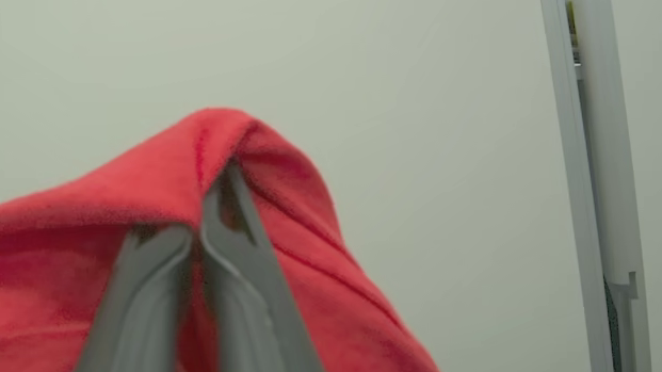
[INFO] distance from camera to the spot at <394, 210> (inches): 27.4
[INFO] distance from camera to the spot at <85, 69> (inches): 25.3
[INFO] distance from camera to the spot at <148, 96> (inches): 25.7
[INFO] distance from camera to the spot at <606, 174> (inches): 28.8
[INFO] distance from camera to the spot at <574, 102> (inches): 27.9
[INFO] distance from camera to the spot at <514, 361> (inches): 28.6
